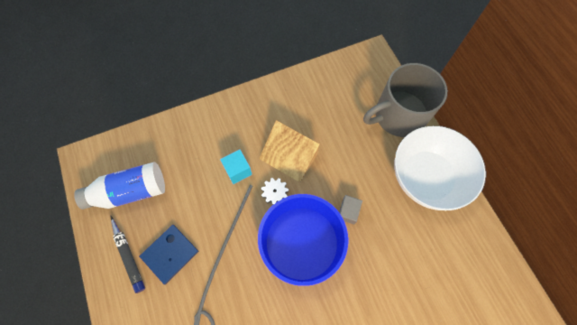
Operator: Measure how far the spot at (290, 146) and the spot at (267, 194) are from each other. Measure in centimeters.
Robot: 8.0 centimeters.
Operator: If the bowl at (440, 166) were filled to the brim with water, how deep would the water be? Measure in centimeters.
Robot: 3.9 centimeters.
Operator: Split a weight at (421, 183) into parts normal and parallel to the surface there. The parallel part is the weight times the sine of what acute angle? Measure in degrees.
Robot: 0°.
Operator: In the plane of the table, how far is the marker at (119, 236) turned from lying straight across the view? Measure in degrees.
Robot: 60°.
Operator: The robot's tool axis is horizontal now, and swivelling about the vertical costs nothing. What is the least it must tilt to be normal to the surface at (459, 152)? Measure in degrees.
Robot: 34°.
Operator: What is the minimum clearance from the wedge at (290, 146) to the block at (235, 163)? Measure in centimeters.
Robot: 2.1 centimeters.
